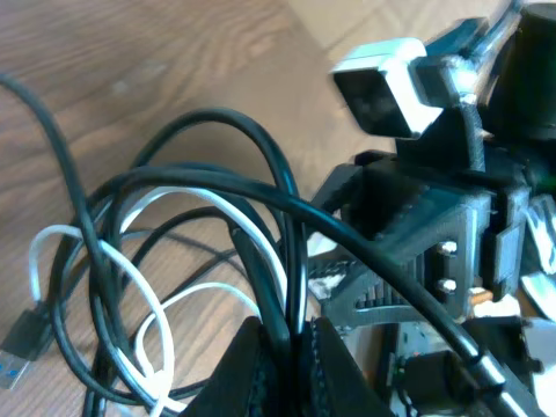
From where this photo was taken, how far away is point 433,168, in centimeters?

19.0

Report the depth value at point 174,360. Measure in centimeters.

29.1

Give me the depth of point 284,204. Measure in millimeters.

88

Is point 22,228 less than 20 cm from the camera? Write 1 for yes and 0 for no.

0

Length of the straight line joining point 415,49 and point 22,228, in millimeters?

264

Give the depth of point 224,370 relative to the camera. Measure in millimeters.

69

